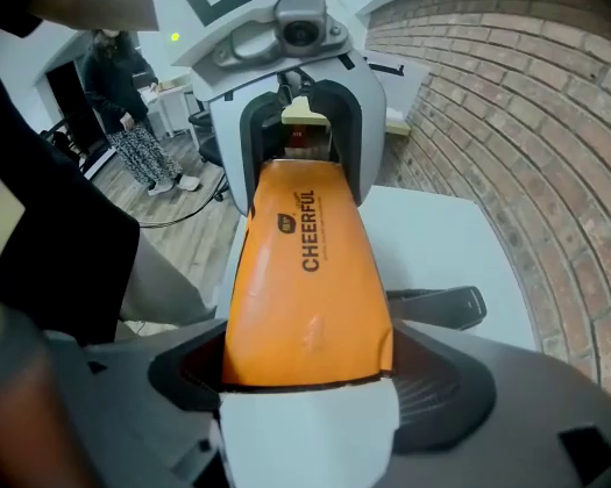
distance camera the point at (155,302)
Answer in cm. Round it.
37 cm.
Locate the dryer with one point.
No dryer visible.
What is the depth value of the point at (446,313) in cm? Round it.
17 cm.
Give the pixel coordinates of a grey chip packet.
No grey chip packet visible.
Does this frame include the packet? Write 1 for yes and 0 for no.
1
